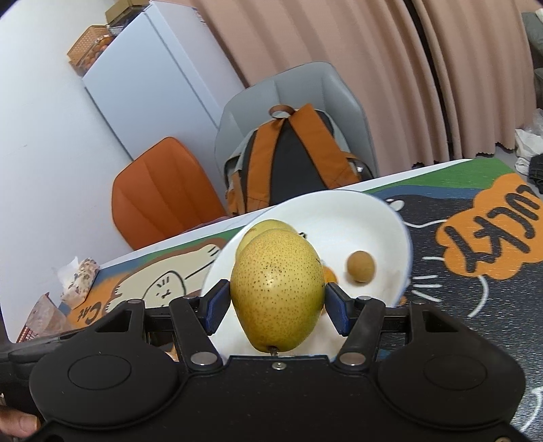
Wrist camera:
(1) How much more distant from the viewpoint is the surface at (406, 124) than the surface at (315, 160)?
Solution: 26.6in
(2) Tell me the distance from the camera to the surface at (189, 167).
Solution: 36.2in
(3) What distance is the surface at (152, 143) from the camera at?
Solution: 39.0in
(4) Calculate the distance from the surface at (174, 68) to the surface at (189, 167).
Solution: 16.0in
